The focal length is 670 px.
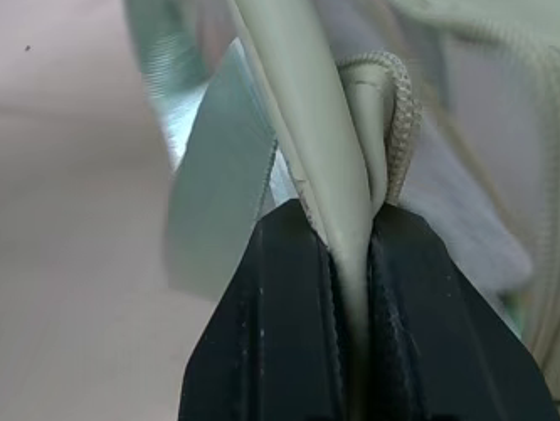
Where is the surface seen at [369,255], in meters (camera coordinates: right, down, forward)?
(0.010, 0.005, 0.078)

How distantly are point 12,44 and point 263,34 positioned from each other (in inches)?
11.93

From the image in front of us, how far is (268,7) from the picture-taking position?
3.43 inches

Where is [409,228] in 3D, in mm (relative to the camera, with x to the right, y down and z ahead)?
(15, 2, 79)

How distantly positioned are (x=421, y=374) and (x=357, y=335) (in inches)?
0.55

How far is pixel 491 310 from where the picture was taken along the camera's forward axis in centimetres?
7.0

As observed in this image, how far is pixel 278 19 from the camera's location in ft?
0.282

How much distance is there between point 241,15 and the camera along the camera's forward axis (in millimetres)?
90

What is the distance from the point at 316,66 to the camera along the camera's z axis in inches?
3.28

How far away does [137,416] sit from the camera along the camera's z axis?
220 millimetres

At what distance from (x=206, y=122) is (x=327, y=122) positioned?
47 millimetres

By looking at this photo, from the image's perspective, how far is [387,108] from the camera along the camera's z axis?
9.0cm

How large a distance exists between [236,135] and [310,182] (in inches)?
1.36

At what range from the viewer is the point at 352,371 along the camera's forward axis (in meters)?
0.076

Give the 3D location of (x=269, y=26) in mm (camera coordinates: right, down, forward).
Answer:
(-1, -24, 86)

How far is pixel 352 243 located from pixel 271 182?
2.0cm

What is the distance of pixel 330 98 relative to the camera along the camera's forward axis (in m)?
0.082
